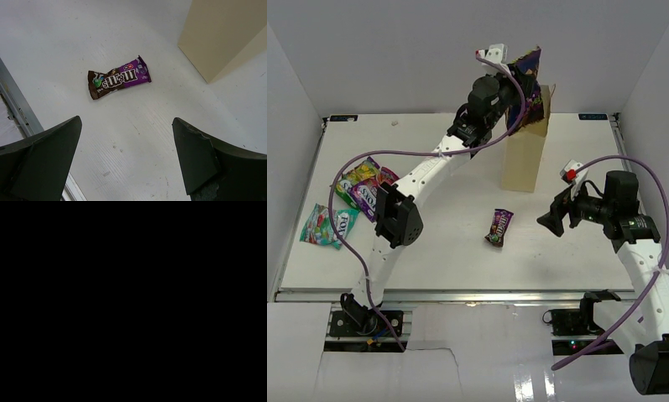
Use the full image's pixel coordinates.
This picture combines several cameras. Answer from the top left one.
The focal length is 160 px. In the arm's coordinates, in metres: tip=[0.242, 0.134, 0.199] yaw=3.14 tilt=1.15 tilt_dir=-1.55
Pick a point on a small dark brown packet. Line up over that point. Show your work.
Small dark brown packet: pixel (119, 77)
Spot straight below the gripper: (135, 135)
Gap right in the picture ~ -0.031 m
Gap up in the picture ~ 0.112 m
Picture right, in the arm's axes = (cos(yaw), sin(yaw)) = (cos(3.14), sin(3.14)) = (-1.000, 0.002)
Picture up, in the arm's axes = (-sin(yaw), cos(yaw)) = (-0.002, -1.000)
Move = gap right * picture right + gap up * picture up = -0.031 * (-1.000, 0.002) + 0.112 * (-0.002, -1.000) = (0.031, -0.112) m
Goal = tip + move = (0.242, 0.134) + (0.031, -0.112) = (0.273, 0.022) m
Distance to move = sqrt(0.031**2 + (-0.112)**2) = 0.116 m
Lined up already (within 0.02 m)? 0.116 >= 0.02, so no
